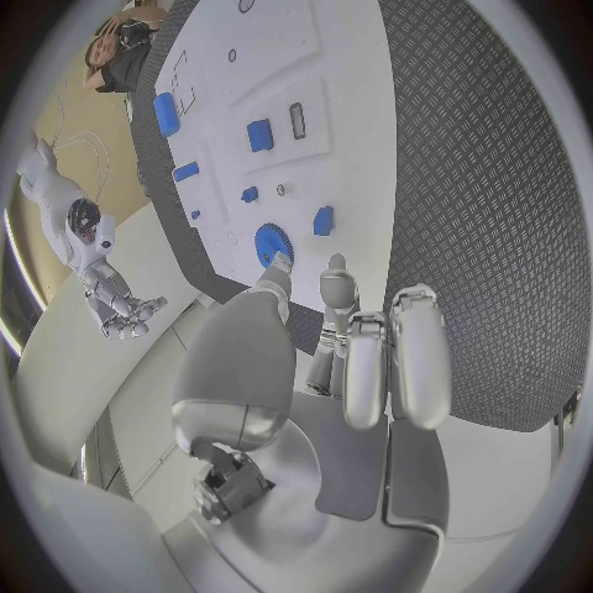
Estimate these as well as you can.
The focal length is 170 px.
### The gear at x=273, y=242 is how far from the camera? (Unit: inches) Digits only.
7.7

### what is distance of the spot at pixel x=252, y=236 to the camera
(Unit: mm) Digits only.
233

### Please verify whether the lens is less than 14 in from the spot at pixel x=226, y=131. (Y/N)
Y

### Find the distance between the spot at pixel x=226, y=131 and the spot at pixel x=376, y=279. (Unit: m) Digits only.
0.217

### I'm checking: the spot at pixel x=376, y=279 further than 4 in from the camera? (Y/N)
Y

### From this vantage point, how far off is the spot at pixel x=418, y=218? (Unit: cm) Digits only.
11.0

